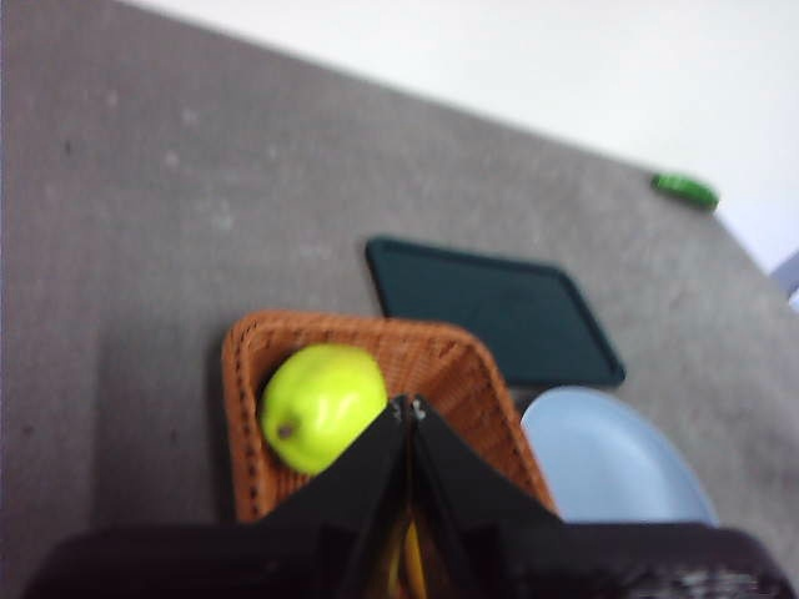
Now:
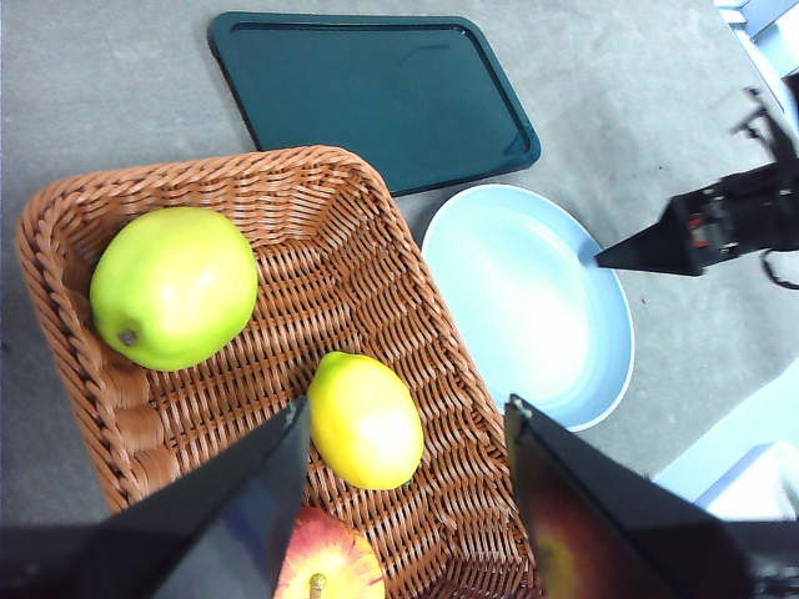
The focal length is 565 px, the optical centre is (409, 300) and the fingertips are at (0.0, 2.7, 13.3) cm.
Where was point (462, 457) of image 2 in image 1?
out of view
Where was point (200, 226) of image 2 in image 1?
[355, 356]
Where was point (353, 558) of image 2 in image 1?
out of view
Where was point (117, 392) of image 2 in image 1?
[266, 476]
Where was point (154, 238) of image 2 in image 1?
[321, 359]
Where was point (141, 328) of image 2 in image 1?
[298, 425]
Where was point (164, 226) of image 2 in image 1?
[329, 353]
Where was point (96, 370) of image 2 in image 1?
[259, 449]
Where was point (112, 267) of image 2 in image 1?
[288, 374]
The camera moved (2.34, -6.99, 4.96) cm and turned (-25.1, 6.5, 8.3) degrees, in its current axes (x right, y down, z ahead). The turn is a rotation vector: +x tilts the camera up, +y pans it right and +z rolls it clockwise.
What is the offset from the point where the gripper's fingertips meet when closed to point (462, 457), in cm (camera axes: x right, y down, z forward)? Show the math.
Match in image 1: out of view, so can't triangulate
Depth by eye ~ 33.5 cm
Right of the camera = (x - centre x) * depth / focal length = (462 - 409) * 33.5 / 565 = 3.1 cm
Down from the camera = (y - centre y) * depth / focal length = (457 - 300) * 33.5 / 565 = 9.3 cm
From the fingertips = (right, down, depth) - fingertips = (3.1, 9.3, 33.5) - (0.0, 2.7, 13.3) = (3.1, 6.6, 20.2) cm
If I closed now, would that point be between the fingertips? no
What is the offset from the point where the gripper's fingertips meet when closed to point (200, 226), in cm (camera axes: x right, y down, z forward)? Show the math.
Match in image 1: (355, 356)
Lens distortion: small
Without the rotation = (355, 356) rotated by (25.1, -6.5, -8.3) degrees = (274, 113)
Disparity in y = 113 - 226 = -113 px
Pixels from centre = 113 - 300 = -187 px
Depth = (focal length * move down - pixels from centre * move ahead) / disparity = (565 * (-6.99) - (-187) * 4.96) / (-113) = (-3949.35 - (-927.52)) / (-113) = -3021.83 / (-113) = 26.7 cm
Right of the camera = (x - centre x) * depth / focal length = (200 - 409) * 26.7 / 565 = -9.9 cm
Down from the camera = (y - centre y) * depth / focal length = (226 - 300) * 26.7 / 565 = -3.5 cm
From the fingertips = (right, down, depth) - fingertips = (-9.9, -3.5, 26.7) - (0.0, 2.7, 13.3) = (-9.9, -6.2, 13.4) cm
If I closed now, would that point be between the fingertips? no
